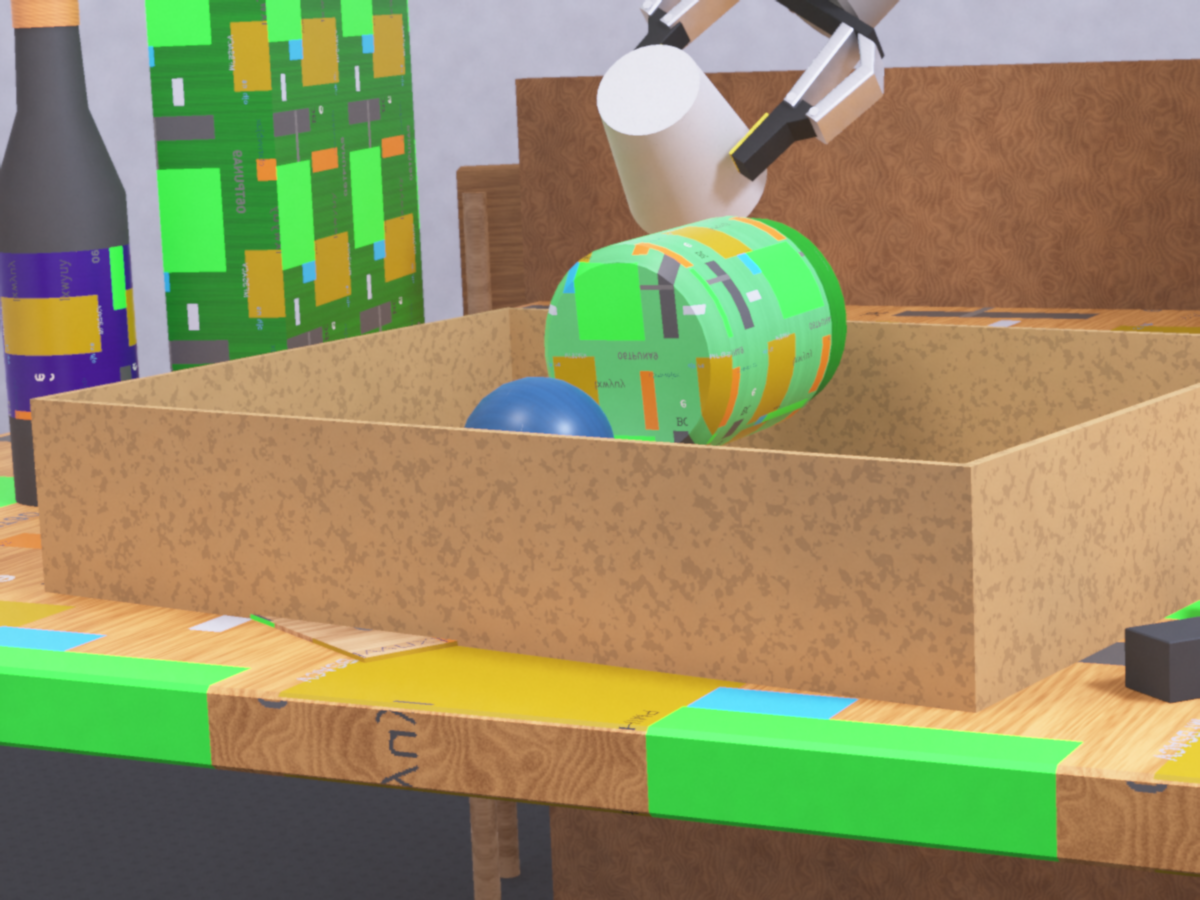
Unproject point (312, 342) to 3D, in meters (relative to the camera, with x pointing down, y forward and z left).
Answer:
(-0.051, 1.276, 0.135)

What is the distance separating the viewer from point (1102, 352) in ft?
3.592

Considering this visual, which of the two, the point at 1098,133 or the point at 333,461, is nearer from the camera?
the point at 333,461

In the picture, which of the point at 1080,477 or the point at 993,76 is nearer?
the point at 1080,477

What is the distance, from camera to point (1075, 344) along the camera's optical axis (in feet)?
3.613

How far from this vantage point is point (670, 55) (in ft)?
4.192

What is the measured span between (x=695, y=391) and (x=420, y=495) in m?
0.145

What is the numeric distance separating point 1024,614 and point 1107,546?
0.200ft

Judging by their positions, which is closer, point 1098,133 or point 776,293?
point 776,293

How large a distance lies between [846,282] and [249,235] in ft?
2.334

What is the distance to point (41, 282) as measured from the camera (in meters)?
1.207

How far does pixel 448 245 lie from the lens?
439.9 cm

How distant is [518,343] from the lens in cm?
126.6

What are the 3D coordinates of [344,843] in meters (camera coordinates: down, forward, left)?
(0.495, 3.416, 0.322)

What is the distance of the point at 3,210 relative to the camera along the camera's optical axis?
1.210 m

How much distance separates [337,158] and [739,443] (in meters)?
0.257

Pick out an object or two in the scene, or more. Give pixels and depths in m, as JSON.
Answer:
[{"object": "bottle", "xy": [59, 235], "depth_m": 1.204}]

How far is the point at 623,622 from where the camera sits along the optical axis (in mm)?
885
